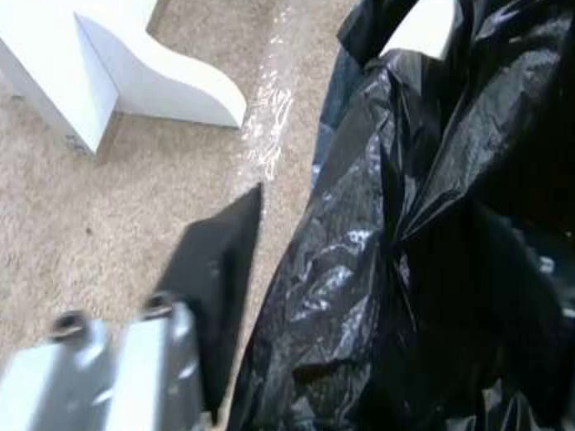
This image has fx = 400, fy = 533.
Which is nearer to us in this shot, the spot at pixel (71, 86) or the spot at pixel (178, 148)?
The spot at pixel (71, 86)
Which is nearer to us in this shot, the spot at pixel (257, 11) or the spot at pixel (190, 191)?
The spot at pixel (190, 191)
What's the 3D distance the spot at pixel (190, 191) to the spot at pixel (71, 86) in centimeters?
12.4 cm
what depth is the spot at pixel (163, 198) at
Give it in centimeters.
42.4 cm
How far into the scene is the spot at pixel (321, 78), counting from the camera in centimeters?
44.9 cm
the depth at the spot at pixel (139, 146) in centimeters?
45.2 cm
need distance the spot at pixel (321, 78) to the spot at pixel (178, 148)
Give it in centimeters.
16.5 cm
